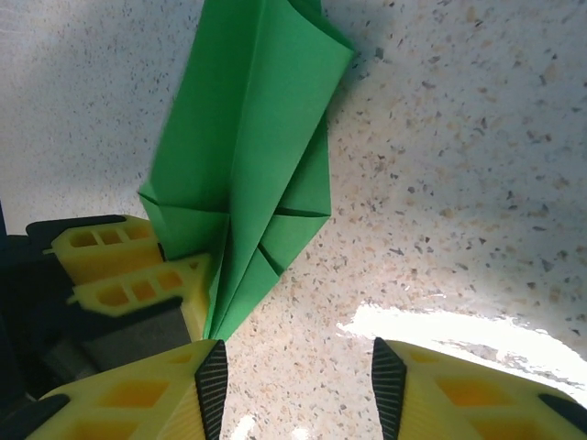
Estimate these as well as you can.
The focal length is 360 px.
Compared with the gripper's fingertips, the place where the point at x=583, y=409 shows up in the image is lower.
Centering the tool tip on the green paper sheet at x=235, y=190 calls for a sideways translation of 2.8 cm left.
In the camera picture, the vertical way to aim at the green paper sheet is up.
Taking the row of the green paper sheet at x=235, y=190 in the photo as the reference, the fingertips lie below it.
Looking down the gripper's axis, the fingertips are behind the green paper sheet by 7.9 cm.
